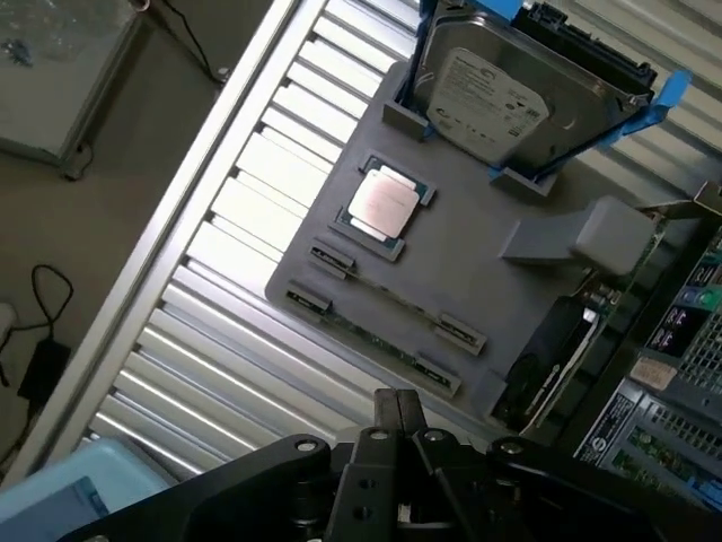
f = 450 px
Query: Depth to the surface at x=411, y=146, please. I need it in inches. Leave out the unit.
Result: 13.1
Query: How far is the grey holder at x=474, y=260 from where the picture was taken, in inches? Leave out the unit.
Result: 13.1
Query: Does the ram at x=378, y=339 lie beyond 23 inches of the camera?
Result: no
Query: Report the depth value at the surface at x=495, y=208. I need it in inches. Leave out the unit.
Result: 13.1
